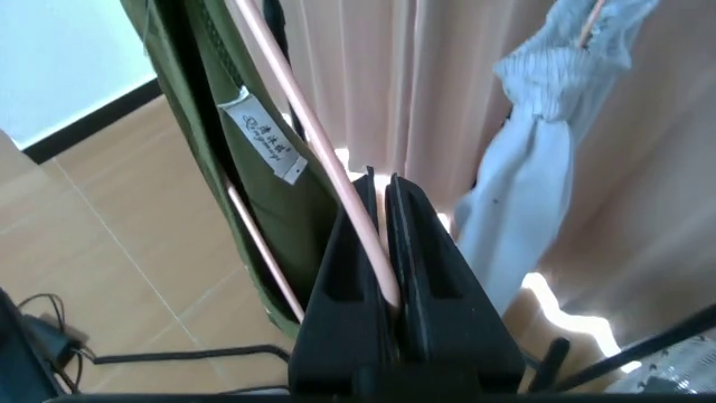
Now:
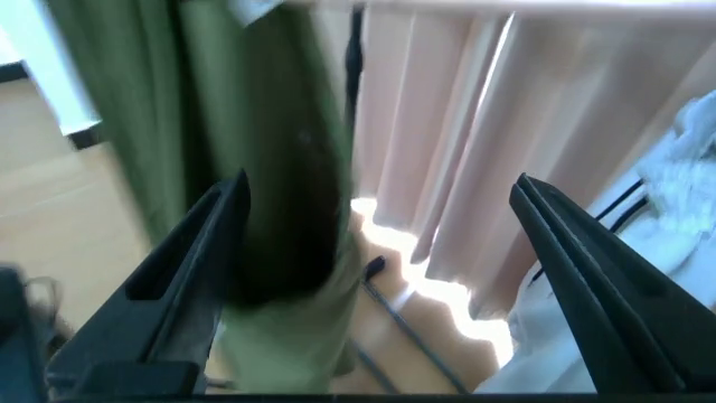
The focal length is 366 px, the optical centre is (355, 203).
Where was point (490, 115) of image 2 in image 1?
[428, 42]
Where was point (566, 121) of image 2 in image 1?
[499, 32]
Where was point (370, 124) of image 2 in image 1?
[319, 76]
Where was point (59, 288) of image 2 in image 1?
[59, 301]
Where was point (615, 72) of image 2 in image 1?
out of view
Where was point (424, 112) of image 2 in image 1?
[366, 52]
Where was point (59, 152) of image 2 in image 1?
[22, 169]
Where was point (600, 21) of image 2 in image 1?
out of view
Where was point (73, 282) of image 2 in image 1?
[71, 292]
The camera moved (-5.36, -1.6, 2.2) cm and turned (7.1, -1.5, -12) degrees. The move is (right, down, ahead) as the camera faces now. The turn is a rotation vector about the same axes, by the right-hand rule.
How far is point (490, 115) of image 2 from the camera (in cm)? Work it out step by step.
In image 1: (428, 42)
Lens distortion: small
Corrected for the turn = (428, 42) rotated by (-7.1, 1.5, 12) degrees = (461, 111)
Disparity in x = 461 - 490 = -29 px
Pixels from centre = 461 - 355 = 106 px
Depth = (focal length * move right - pixels from centre * move ahead) / disparity = (366 * (-5.36) - 106 * 2.2) / (-29) = (-1961.76 - 233.2) / (-29) = -2194.96 / (-29) = 75.7 cm
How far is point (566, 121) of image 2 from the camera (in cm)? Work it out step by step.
In image 1: (499, 32)
Lens distortion: small
Corrected for the turn = (499, 32) rotated by (-7.1, 1.5, 12) degrees = (531, 115)
Disparity in x = 531 - 566 = -35 px
Pixels from centre = 531 - 355 = 176 px
Depth = (focal length * move right - pixels from centre * move ahead) / disparity = (366 * (-5.36) - 176 * 2.2) / (-35) = (-1961.76 - 387.2) / (-35) = -2348.96 / (-35) = 67.1 cm
